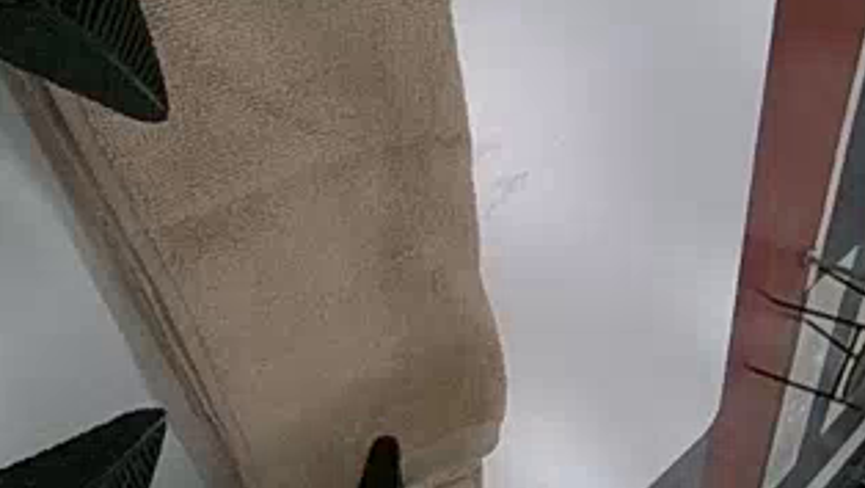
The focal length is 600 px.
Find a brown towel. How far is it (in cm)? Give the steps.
Position in the image: (326, 238)
Edge pixels: (101, 284), (477, 232)
Apparent span = sqrt((477 - 101)^2 + (284 - 232)^2) = 380 px
True span: about 18.6 cm
Distance = focal length * true span / apparent span = 600 * 18.6 / 380 = 29.4 cm
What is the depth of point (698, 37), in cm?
41.9
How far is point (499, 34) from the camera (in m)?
0.316
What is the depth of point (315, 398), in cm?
32.1
